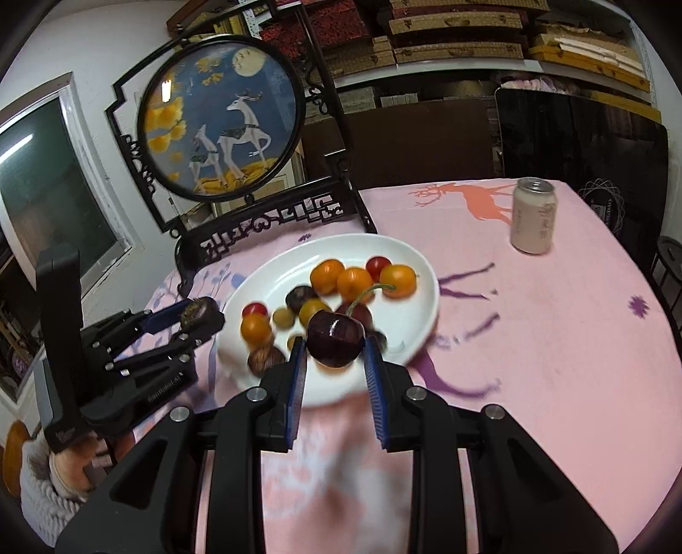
How wide is the dark cherry seen at (335,341) where the fingers would close on it?
Roughly 0.026 metres.
Depth-wise, the dark cherry seen at (335,341) or the can seen at (533,210): which comes first?
Going with the dark cherry.
Find the real distance, not the image one, between the can seen at (533,210) and the dark cherry seen at (335,341).
Somewhere around 0.291 metres.
